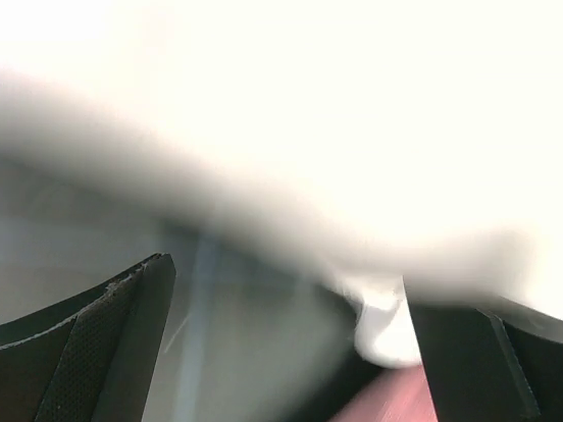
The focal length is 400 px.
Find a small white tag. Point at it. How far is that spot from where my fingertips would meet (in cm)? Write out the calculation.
Where the fingertips would meet: at (288, 269), depth ≈ 14.9 cm
Small white tag: at (384, 325), depth ≈ 19.6 cm
Forward = object depth - fingertip depth = 19.6 - 14.9 = 4.7 cm
Right of the fingertips ≈ 4.6 cm
Down from the fingertips ≈ 3.3 cm
Total distance = √(forward² + right² + down²) = √(4.7² + 4.6² + 3.3²) = 7.4 cm
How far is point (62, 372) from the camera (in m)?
0.08
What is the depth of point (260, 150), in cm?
18.8
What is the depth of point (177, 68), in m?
0.17
